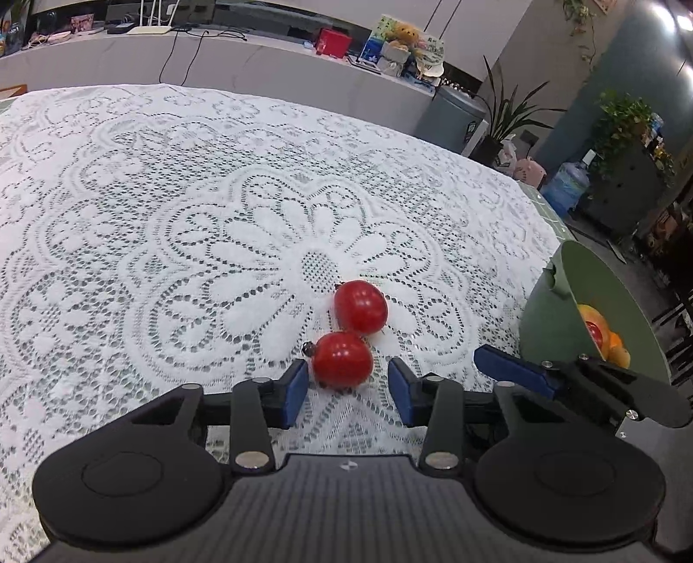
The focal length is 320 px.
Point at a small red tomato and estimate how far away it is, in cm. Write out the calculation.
Pixel: (359, 302)
Edge pixels: (335, 307), (387, 307)
Size in the image = 387 − 335 = 52 px
Real size ≈ 3.0 cm
Depth = focal length × real size / size in the image = 320 × 3.0 / 52 = 18.5 cm
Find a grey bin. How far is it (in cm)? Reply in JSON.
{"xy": [453, 116], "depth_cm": 123.2}
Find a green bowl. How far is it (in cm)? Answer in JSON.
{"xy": [554, 333], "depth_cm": 18.6}
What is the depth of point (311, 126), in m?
0.365
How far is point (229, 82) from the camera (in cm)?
112.5
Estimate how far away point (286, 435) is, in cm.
14.3
